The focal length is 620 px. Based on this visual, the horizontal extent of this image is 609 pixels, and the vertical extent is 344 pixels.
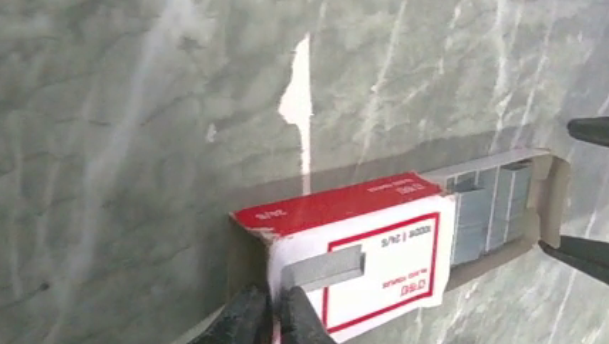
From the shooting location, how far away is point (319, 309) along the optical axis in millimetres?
153

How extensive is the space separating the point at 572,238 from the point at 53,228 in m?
0.224

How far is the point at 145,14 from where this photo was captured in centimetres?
12.2

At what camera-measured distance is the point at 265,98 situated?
0.147 m

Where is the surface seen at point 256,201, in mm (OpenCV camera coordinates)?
(-12, 7, 152)

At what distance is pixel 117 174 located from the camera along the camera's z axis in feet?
0.409

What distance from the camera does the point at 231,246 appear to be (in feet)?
0.487

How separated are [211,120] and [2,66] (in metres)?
0.045

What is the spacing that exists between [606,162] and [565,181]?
2.51 inches

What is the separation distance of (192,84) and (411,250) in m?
0.076

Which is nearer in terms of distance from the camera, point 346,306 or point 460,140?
point 346,306

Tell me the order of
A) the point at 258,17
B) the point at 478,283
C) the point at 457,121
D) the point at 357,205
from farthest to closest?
the point at 478,283
the point at 457,121
the point at 357,205
the point at 258,17

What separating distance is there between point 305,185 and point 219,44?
0.045 meters

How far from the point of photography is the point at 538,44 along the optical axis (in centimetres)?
22.8

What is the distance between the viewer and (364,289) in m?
0.161

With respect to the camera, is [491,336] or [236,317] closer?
[236,317]

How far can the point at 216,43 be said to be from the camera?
0.134m

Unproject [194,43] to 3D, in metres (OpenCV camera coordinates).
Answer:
(-0.023, -0.027, 0.130)

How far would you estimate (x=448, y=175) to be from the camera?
19.4 centimetres

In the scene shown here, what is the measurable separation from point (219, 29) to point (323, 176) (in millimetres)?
51

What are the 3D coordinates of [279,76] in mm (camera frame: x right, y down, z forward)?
(-6, -22, 148)

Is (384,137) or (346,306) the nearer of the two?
(346,306)

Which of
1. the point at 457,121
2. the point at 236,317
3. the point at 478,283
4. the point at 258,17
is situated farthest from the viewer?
the point at 478,283
